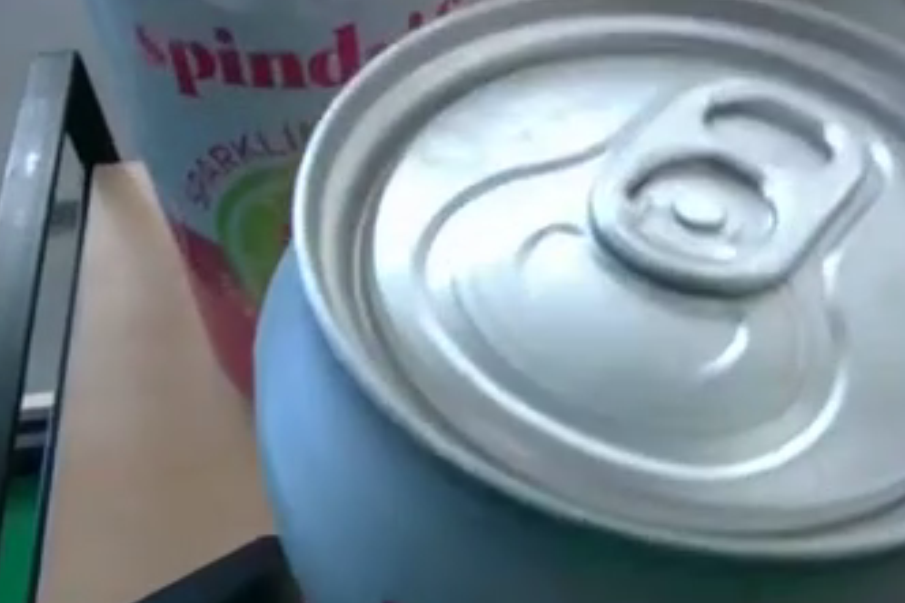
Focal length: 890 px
Question: On a centred gripper, which side is a bumper pad against the silver Diet Coke can at pixel (x=696, y=418) least needed, right or left?
1) left
2) right
Answer: 1) left

Question: Which side, right or left, should the arm veer to avoid clipping the silver Diet Coke can at pixel (x=696, y=418)?
1) right
2) left
Answer: 2) left

Question: Under the convention that brightness falls off with distance from the lens in a depth image, which object shows up more brightly, the pink-and-white Spindrift can at pixel (x=287, y=88) or the silver Diet Coke can at pixel (x=696, y=418)?
1) the silver Diet Coke can
2) the pink-and-white Spindrift can
Answer: 1) the silver Diet Coke can

Question: For the pink-and-white Spindrift can at pixel (x=287, y=88) and the silver Diet Coke can at pixel (x=696, y=418) to be equally far from the camera by moving only the silver Diet Coke can at pixel (x=696, y=418), should the silver Diet Coke can at pixel (x=696, y=418) go toward the camera or away from the camera?
1) away from the camera
2) toward the camera
Answer: 1) away from the camera

Question: Which way should a virtual pan shift the view, right or left, so that the pink-and-white Spindrift can at pixel (x=287, y=88) drifts toward the centre?
1) right
2) left
Answer: 2) left

